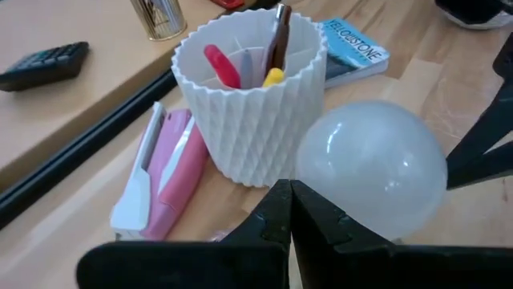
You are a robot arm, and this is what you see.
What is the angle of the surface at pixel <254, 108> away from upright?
3°.
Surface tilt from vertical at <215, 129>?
0°.
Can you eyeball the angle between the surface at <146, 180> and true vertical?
69°.
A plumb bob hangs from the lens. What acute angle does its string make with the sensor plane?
50°.
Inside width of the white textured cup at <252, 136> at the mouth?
11 cm.
